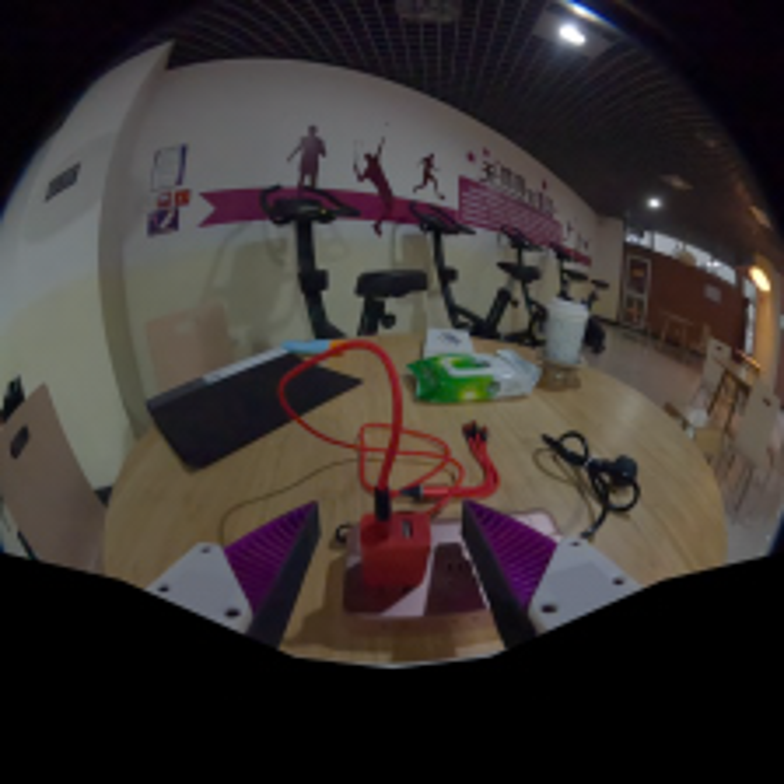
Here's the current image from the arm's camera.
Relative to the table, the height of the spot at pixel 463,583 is 29 mm.
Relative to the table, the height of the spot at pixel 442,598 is 29 mm.
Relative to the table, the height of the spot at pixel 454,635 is 0 mm.
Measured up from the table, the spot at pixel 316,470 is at 0 mm.
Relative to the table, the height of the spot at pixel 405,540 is 78 mm.
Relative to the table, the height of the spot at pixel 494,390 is 21 mm.
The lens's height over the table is 206 mm.
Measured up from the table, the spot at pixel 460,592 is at 29 mm.
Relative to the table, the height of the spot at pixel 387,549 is 75 mm.
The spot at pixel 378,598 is 29 mm above the table.
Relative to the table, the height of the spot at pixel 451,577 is 29 mm.
